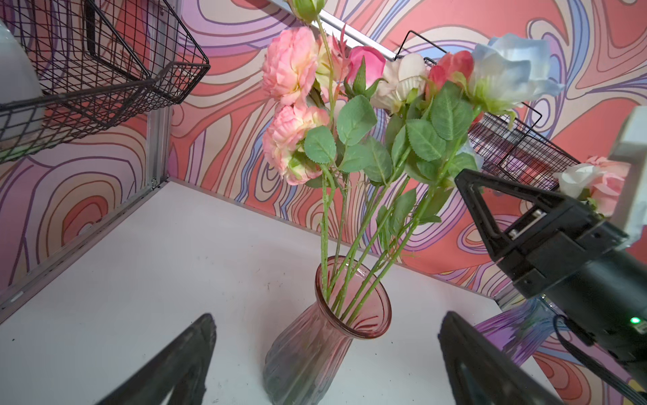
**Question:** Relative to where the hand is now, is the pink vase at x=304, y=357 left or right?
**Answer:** Left

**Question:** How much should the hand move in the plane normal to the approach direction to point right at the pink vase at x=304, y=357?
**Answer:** 2.5 cm left and 20.6 cm down

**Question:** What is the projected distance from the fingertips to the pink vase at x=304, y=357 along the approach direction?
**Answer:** 10.9 cm

